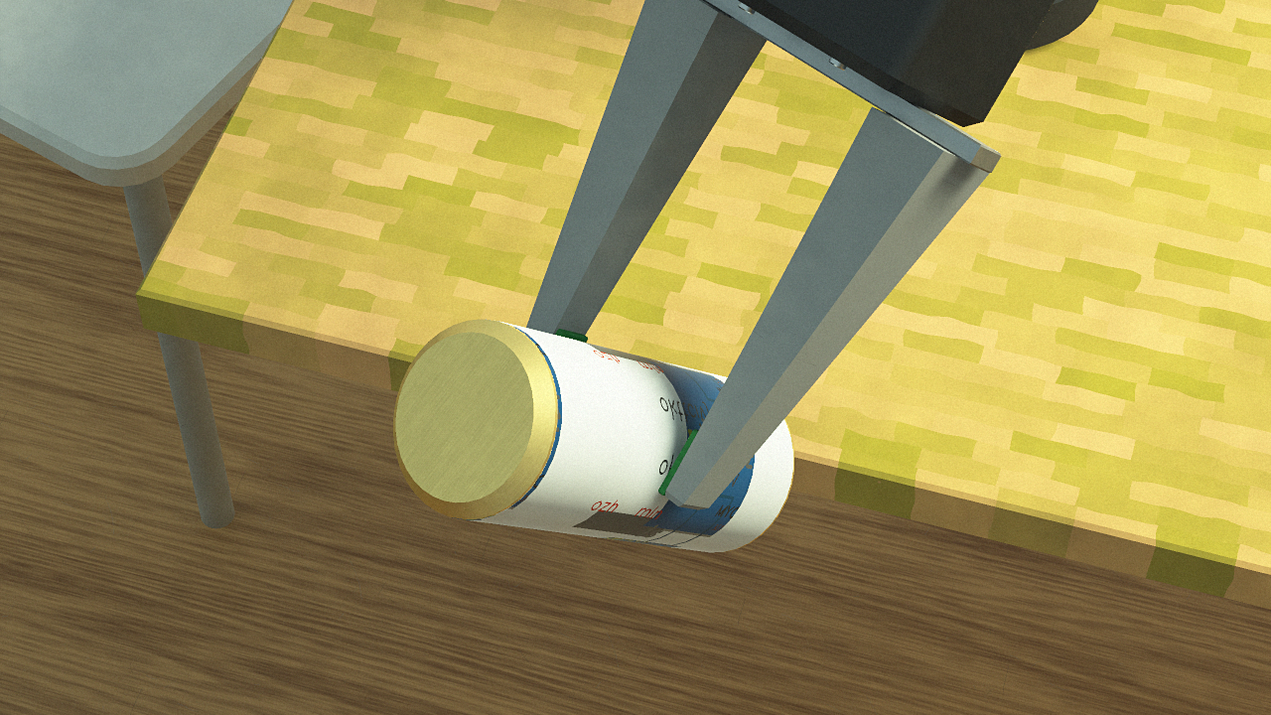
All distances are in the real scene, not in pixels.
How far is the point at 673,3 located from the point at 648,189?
0.053 m

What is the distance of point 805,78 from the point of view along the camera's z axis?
1184mm

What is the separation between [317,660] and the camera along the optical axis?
2014mm

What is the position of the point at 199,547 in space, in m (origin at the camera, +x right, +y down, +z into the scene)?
(-0.358, 0.156, 2.077)

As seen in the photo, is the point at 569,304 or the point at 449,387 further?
the point at 569,304

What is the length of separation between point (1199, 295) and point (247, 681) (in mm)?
1089

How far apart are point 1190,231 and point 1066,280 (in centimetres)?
6.4

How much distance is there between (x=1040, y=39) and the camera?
118.8 cm

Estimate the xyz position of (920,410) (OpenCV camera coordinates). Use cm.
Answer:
(12.0, 2.2, 106.9)

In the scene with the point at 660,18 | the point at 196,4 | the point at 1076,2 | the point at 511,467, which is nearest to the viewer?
the point at 511,467

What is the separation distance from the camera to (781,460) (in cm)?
75.0

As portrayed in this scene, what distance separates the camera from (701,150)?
1157 millimetres

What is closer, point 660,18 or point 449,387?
point 449,387

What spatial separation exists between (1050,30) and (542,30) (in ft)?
0.783

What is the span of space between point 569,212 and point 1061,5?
51.5cm

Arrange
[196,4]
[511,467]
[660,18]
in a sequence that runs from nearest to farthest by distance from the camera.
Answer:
[511,467], [660,18], [196,4]

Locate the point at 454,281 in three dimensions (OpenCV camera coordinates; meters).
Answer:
(-0.079, -0.033, 1.110)

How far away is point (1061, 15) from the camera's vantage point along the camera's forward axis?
1182mm

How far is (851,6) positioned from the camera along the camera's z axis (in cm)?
66.2

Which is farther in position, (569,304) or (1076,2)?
(1076,2)

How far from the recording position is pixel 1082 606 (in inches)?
80.67

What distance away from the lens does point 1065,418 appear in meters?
1.067

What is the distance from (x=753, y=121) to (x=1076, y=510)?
24.9 cm
